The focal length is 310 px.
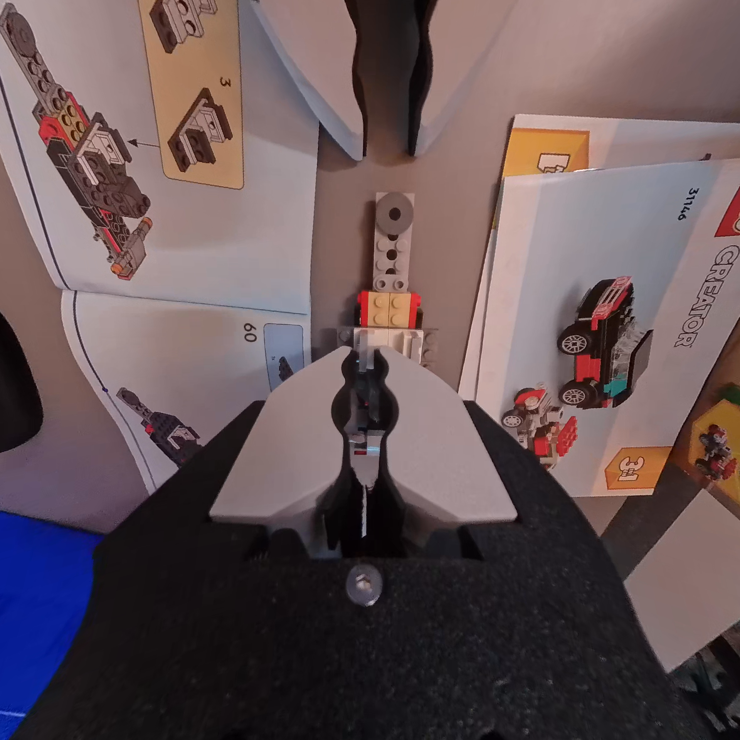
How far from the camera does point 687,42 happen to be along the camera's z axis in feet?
0.363

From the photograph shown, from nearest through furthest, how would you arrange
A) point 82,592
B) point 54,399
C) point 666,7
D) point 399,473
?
1. point 399,473
2. point 666,7
3. point 54,399
4. point 82,592

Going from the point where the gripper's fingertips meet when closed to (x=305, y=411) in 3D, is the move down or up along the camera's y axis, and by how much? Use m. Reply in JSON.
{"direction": "down", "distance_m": 0.020}

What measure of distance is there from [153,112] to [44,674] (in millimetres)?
302

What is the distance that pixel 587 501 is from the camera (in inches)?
8.94

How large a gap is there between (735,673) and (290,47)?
252.2cm

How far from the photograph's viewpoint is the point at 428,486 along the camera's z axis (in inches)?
2.77

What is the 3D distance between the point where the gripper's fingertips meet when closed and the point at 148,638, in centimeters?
11.5

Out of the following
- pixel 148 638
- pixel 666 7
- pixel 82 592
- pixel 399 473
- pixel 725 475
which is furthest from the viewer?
pixel 82 592

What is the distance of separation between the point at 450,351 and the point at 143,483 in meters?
0.233

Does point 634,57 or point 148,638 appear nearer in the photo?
point 148,638

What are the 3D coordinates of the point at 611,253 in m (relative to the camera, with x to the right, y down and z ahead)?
(0.111, -0.054, 0.144)

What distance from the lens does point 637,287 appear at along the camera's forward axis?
0.494 feet

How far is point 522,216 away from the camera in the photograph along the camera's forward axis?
13.5 cm

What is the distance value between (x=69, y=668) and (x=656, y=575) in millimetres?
394

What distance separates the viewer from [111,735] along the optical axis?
1.43 inches

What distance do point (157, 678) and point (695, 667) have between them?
9.579 feet

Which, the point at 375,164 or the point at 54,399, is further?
the point at 54,399

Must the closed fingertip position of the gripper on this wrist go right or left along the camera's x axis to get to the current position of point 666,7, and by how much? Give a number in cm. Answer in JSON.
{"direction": "right", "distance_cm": 10.4}

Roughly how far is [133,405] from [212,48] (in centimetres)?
17.8

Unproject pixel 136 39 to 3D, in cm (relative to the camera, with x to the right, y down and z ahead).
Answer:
(-8.5, -12.0, 11.3)

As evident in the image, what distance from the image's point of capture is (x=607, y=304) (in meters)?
0.155

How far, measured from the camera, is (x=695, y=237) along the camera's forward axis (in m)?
0.139

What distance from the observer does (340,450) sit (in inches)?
3.11

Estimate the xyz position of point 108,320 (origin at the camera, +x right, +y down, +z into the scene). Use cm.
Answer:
(-13.8, -2.6, 16.3)

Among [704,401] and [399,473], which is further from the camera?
[704,401]

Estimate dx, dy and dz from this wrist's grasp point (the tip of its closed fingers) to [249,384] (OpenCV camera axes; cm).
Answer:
(-6.8, 1.6, 3.7)
